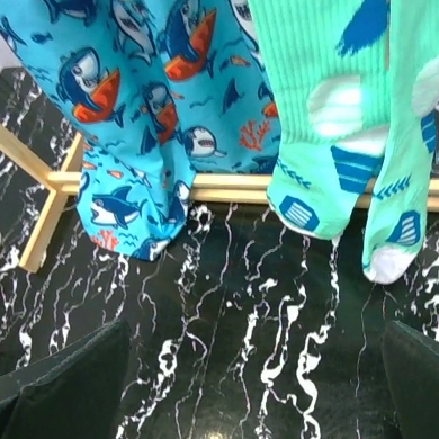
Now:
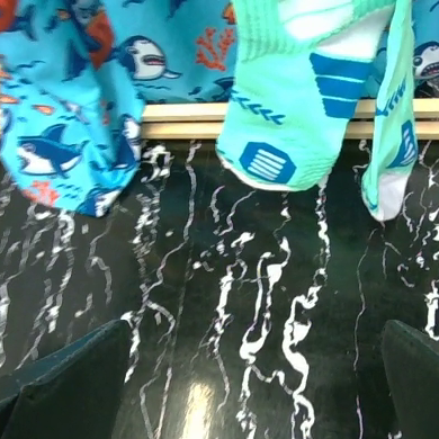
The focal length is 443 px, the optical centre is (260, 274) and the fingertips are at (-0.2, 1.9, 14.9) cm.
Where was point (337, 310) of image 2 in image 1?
[343, 345]
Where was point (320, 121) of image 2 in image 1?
[336, 192]
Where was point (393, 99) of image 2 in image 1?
[390, 189]
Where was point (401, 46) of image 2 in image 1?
[393, 153]
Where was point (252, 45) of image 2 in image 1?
[290, 135]
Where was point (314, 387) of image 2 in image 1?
[321, 409]
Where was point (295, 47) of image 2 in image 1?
[320, 140]
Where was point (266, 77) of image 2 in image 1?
[299, 156]
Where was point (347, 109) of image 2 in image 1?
[358, 187]
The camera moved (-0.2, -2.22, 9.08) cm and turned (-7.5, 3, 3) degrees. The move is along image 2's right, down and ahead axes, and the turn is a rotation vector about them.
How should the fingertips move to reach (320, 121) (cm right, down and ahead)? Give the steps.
Same point in image 1: (336, 192)
Lens distortion: too large to triangulate
Depth by eye ≈ 30.9 cm
Right of the camera = (x - centre x) · depth / focal length = (320 - 260) · 30.9 / 443 = 4.2 cm
Down from the camera = (y - centre y) · depth / focal length = (121 - 274) · 30.9 / 443 = -10.7 cm
Offset = (right, down, depth) - fingertips = (4.2, -10.7, 30.9) - (-0.2, 1.9, 14.9) = (4.4, -12.6, 16.0) cm
Would closing now pinch that exact spot? no
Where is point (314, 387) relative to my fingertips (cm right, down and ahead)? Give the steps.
Same point in image 1: (321, 409)
Lens distortion: small
With the camera's turn undone = (321, 409) rotated by (7.5, -3, -3) degrees = (301, 345)
Disparity in y = 345 - 387 = -42 px
Pixels from centre = 345 - 274 = 71 px
Depth = (focal length · move down - pixels from centre · move ahead) / disparity = (443 · (-2.22) - 71 · 9.08) / (-42) = (-983.46 - 644.68) / (-42) = -1628.14 / (-42) = 38.8 cm
Right of the camera = (x - centre x) · depth / focal length = (314 - 260) · 38.8 / 443 = 4.7 cm
Down from the camera = (y - centre y) · depth / focal length = (387 - 274) · 38.8 / 443 = 9.9 cm
Offset = (right, down, depth) - fingertips = (4.7, 9.9, 38.8) - (-0.2, 1.9, 14.9) = (4.9, 8.0, 23.9) cm
Would closing now pinch that exact spot? no
